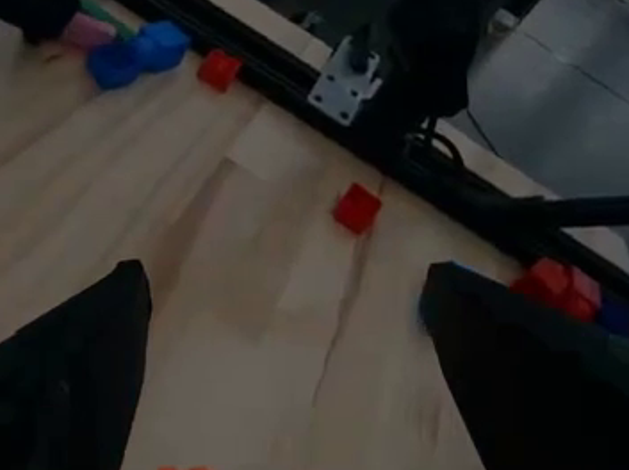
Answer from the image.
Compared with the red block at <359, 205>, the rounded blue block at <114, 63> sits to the left in the photo.
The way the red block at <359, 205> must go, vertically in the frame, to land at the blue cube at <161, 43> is up.
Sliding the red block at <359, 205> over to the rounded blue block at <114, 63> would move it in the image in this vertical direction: up.
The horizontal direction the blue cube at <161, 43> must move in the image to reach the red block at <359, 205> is right.
